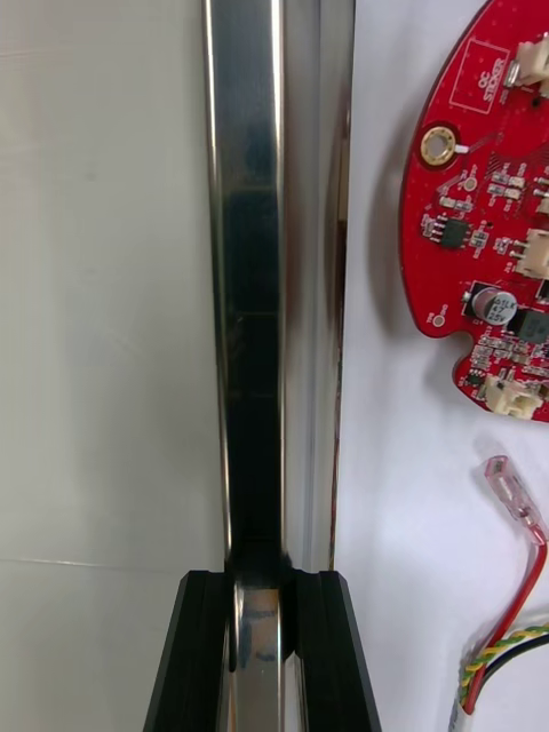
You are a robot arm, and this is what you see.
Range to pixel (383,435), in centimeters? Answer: 11.1
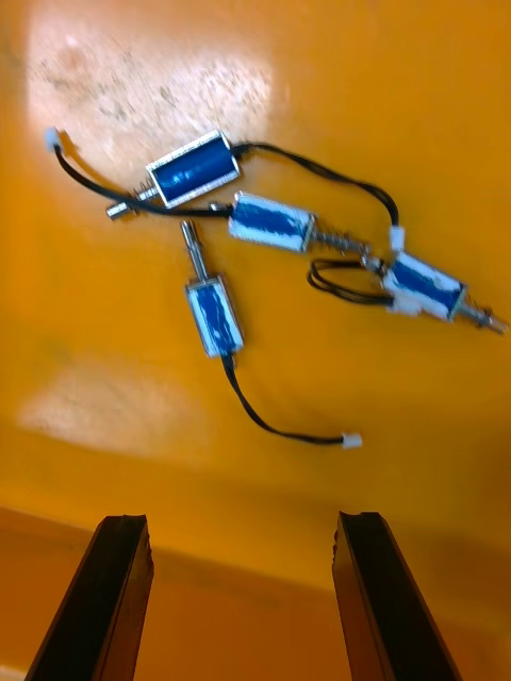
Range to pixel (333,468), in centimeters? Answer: 19.4
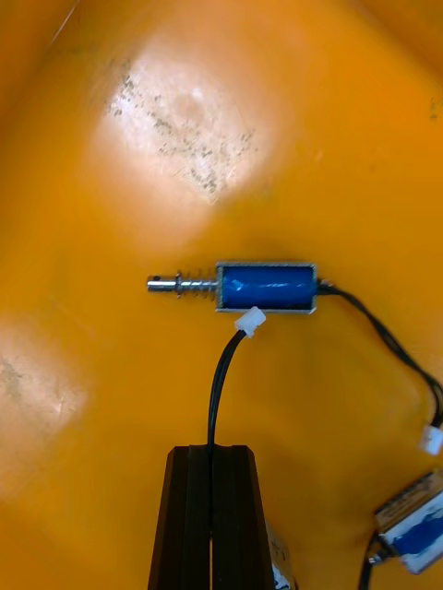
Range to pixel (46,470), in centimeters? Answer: 13.8
